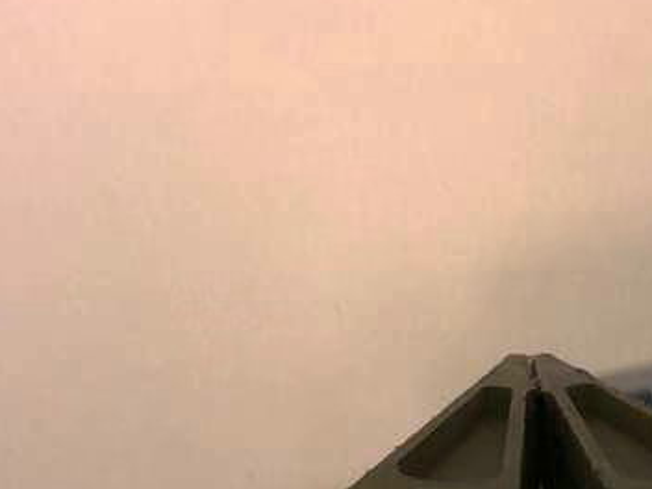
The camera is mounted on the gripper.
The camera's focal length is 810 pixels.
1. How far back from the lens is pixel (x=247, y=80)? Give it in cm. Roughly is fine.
~49 centimeters
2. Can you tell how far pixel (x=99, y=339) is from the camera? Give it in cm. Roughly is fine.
~44 centimeters
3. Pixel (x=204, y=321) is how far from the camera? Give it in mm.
~440 millimeters
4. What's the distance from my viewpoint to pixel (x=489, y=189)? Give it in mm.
~450 millimeters
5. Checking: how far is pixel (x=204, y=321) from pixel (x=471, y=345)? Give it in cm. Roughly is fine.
~14 centimeters
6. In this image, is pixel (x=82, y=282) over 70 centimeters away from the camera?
No
